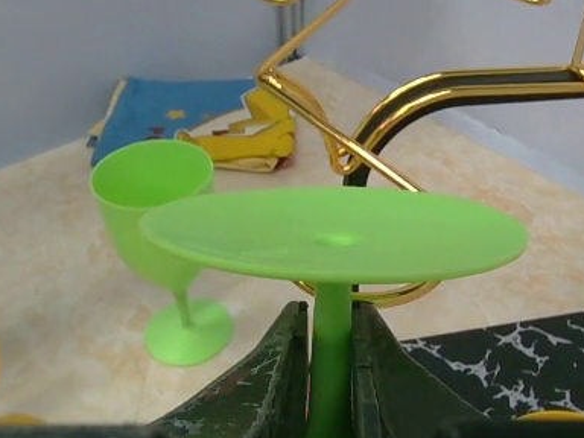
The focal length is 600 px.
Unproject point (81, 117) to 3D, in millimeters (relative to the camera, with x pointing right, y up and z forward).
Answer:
(-285, 137, 843)

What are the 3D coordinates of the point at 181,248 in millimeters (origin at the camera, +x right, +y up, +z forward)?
(-19, -5, 107)

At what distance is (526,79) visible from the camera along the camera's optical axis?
0.26m

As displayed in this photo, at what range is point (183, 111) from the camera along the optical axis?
0.79 meters

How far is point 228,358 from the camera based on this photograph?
1.629 feet

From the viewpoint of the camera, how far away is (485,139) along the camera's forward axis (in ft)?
2.44

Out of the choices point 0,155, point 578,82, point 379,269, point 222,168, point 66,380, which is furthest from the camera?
point 0,155

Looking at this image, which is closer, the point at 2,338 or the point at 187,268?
the point at 187,268

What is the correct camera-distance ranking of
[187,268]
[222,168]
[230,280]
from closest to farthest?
1. [187,268]
2. [230,280]
3. [222,168]

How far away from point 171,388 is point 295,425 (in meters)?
0.40

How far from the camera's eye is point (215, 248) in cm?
10.9

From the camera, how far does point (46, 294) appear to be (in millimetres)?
564

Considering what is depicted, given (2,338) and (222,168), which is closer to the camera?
(2,338)

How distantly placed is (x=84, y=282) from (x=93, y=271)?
0.048 ft

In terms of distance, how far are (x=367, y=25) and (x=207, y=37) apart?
23.6 centimetres

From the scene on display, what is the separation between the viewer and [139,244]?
0.41 meters

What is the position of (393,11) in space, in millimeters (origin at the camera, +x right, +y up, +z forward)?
(139, 283, 809)

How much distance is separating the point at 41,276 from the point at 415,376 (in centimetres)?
55.2

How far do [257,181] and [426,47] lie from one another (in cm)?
30.4

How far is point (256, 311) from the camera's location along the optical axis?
53.6 centimetres

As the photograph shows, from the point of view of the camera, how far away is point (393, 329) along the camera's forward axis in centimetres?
51.1

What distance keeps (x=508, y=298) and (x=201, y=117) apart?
17.69 inches

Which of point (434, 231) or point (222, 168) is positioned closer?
point (434, 231)
